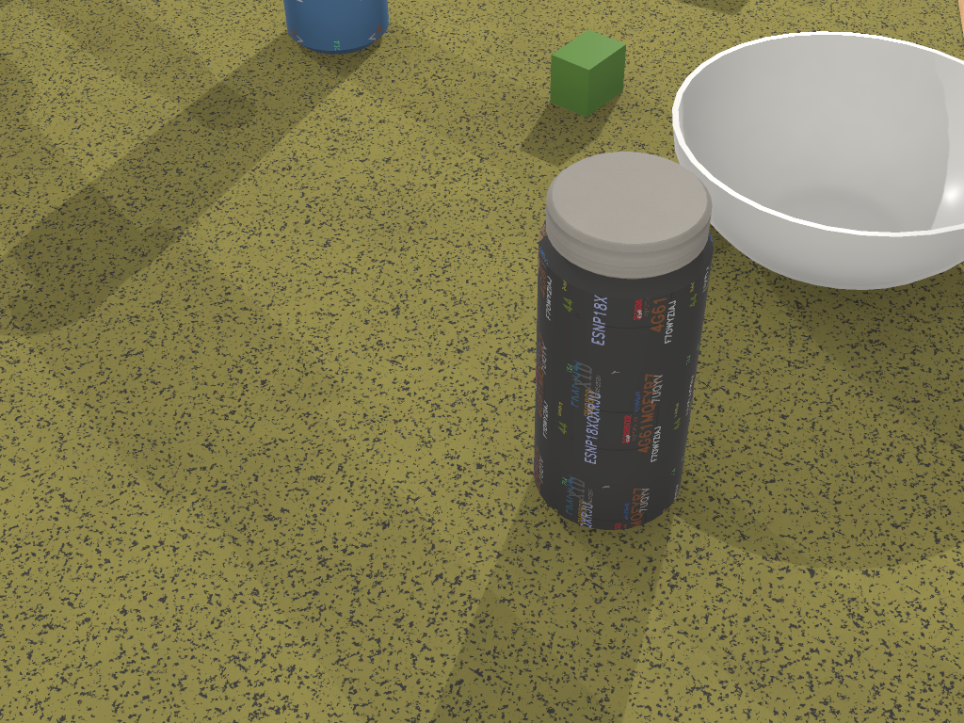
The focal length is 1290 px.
Which one is closer up, the block at (x=587, y=72) or the jar at (x=618, y=335)? jar
I'm trying to figure out if the bowl at (x=830, y=155) or pixel (x=590, y=405) is closer to the camera. Which? pixel (x=590, y=405)
distance from camera to pixel (x=104, y=103)? In mm, please. Roughly is fine. Number only. 760
Distance of pixel (x=529, y=261) from the lens? In mm, please. Roughly is fine. Number only. 648
